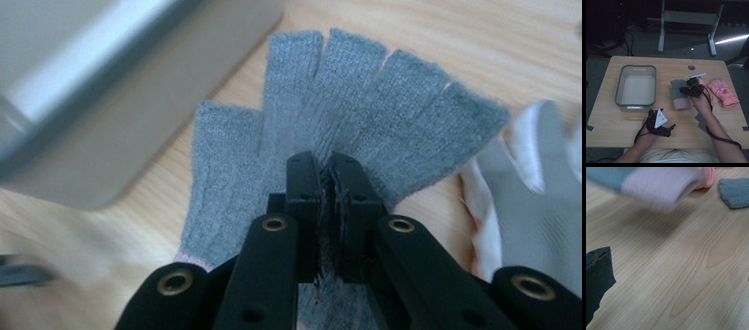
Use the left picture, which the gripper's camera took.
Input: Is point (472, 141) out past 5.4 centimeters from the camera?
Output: yes
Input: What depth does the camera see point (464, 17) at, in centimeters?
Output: about 25.4 centimeters
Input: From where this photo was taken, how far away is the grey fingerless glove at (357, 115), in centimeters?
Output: about 11.8 centimeters
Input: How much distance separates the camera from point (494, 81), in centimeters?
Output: about 22.3 centimeters
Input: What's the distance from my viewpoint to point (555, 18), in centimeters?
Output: about 24.1 centimeters
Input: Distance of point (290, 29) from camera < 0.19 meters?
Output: no
